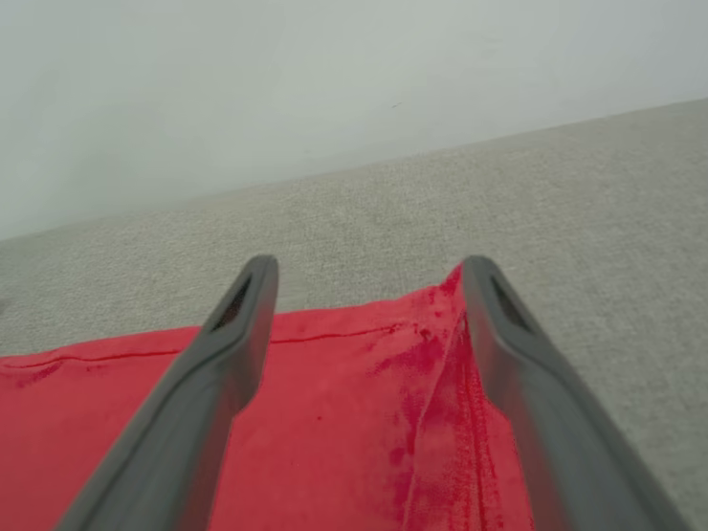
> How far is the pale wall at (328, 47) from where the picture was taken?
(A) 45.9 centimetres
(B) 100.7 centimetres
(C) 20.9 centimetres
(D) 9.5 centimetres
A
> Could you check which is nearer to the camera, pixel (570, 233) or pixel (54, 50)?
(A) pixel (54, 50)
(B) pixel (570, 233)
B
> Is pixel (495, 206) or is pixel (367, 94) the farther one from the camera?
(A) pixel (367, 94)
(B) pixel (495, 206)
A
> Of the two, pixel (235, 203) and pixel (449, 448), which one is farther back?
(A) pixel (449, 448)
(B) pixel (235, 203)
B
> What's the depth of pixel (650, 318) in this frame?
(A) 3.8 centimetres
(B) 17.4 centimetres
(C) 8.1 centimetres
B
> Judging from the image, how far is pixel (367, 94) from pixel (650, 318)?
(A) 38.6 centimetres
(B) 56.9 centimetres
A
